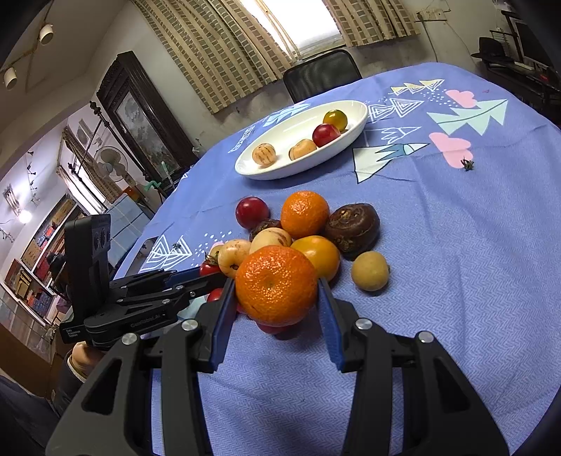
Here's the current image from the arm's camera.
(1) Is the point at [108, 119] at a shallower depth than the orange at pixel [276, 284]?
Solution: No.
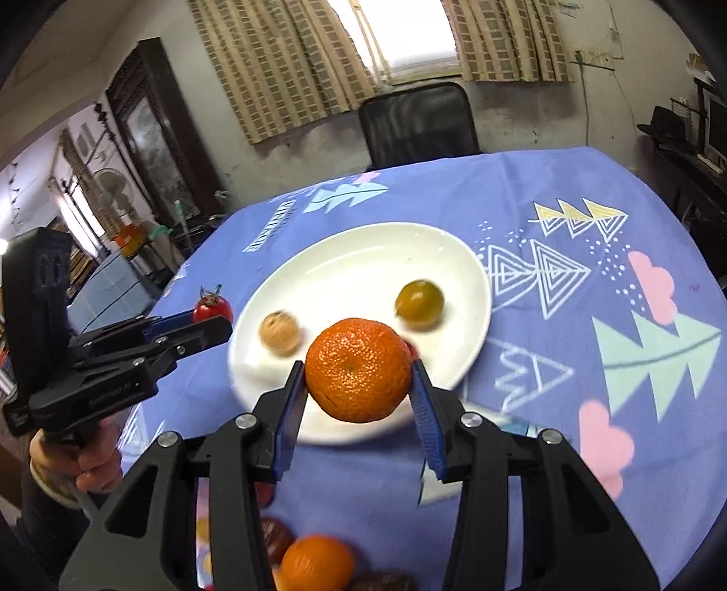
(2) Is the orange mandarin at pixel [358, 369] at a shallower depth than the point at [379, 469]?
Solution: Yes.
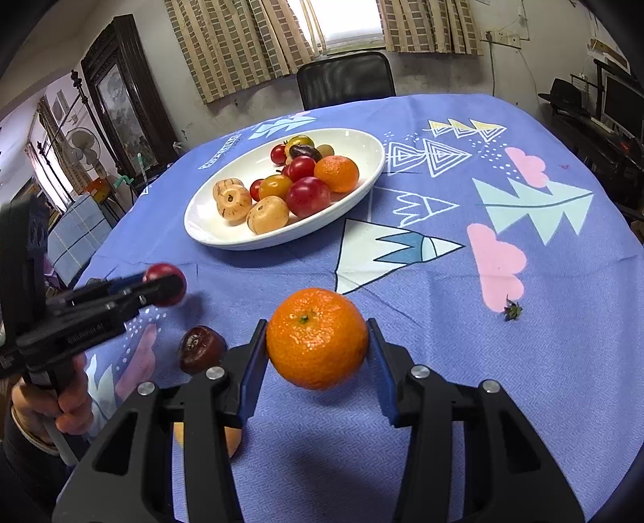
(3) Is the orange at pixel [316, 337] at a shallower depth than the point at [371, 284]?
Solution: Yes.
